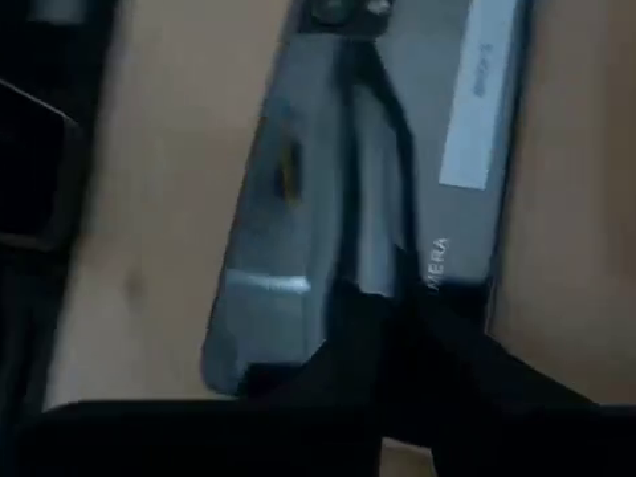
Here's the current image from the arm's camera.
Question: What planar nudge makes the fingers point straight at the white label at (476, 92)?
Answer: 2.0 cm right, then 5.3 cm up

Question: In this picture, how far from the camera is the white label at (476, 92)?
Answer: approximately 11.0 cm

